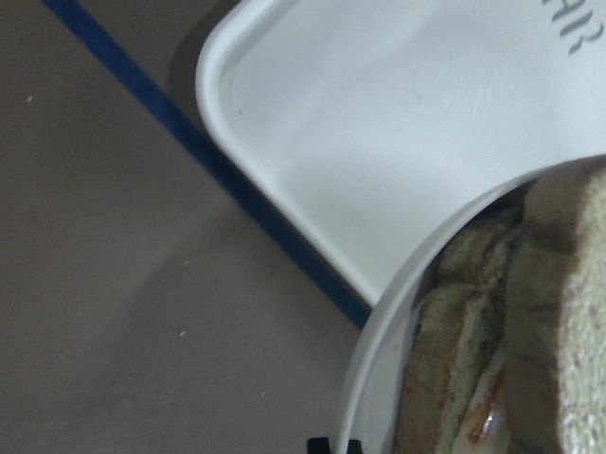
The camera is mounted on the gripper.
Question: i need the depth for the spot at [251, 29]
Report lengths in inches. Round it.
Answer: 8 in

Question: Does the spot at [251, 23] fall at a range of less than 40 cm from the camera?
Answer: Yep

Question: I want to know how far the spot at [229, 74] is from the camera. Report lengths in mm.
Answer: 197 mm

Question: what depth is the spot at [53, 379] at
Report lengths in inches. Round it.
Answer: 7 in

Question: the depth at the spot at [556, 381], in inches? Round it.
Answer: 5 in

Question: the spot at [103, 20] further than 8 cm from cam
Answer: Yep

